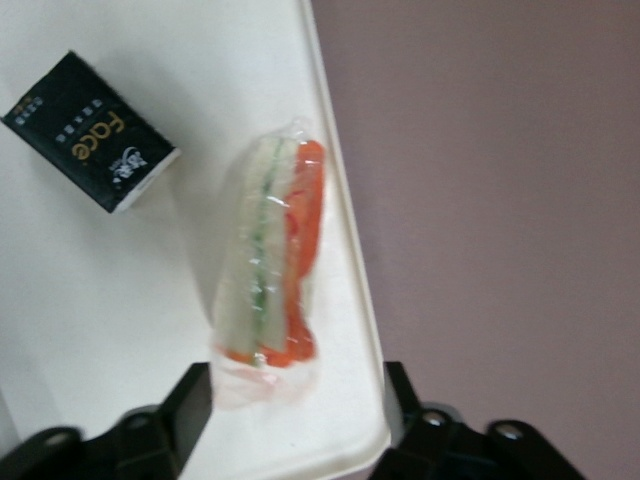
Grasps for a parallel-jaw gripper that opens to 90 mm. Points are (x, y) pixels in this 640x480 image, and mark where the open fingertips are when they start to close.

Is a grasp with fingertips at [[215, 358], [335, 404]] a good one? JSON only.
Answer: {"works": false, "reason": "slips"}

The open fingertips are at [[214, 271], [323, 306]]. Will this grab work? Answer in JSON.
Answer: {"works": true}

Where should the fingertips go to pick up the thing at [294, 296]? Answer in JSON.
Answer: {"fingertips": [[218, 236], [335, 251]]}

